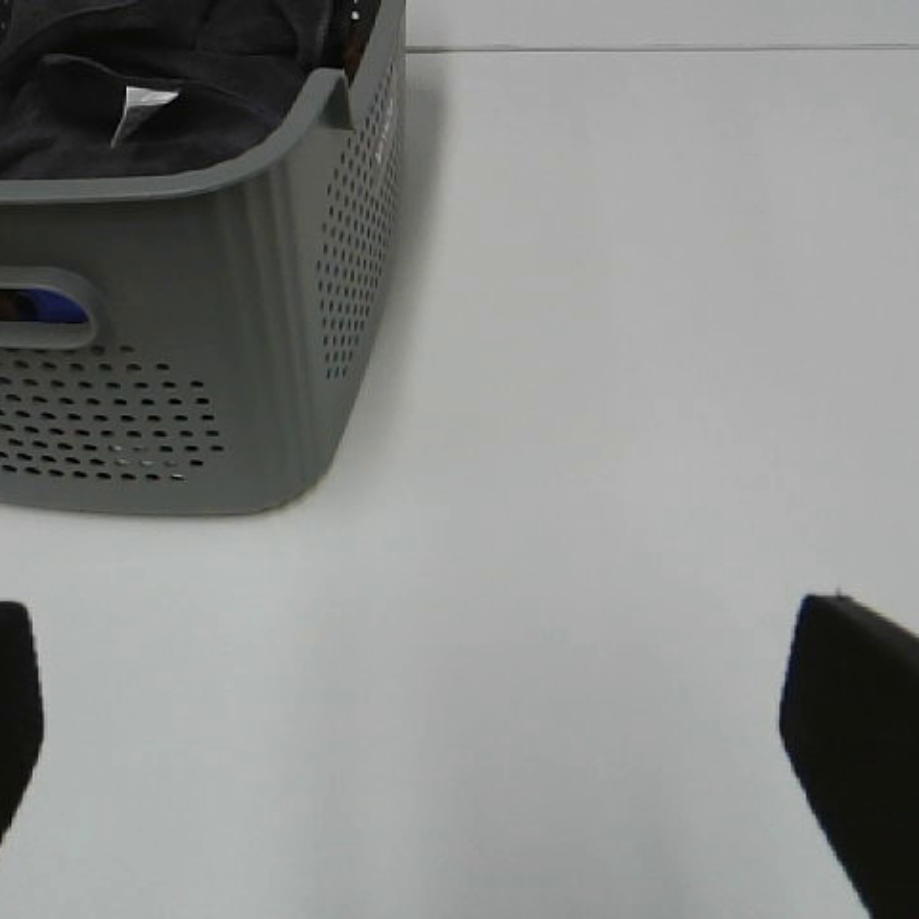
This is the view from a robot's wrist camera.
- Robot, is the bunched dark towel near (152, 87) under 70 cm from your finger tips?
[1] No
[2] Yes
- 2
